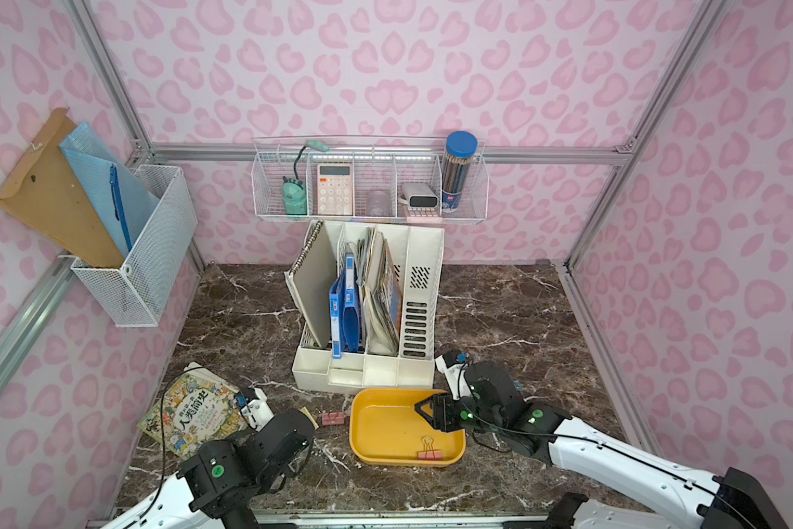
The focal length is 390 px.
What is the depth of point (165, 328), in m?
1.09
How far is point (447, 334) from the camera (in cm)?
106.8
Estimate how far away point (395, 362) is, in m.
0.91
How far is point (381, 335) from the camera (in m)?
0.98
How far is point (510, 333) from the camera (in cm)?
106.7
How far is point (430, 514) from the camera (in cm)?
79.8
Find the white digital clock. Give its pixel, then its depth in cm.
(418, 197), 90.2 cm
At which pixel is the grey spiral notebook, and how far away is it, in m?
(310, 273), 0.868 m
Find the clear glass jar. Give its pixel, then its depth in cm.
(378, 203), 97.2 cm
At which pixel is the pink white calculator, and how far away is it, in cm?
(334, 188), 96.8 cm
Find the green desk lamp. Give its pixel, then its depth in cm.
(294, 195), 92.6 cm
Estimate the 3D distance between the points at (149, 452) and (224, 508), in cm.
48.3
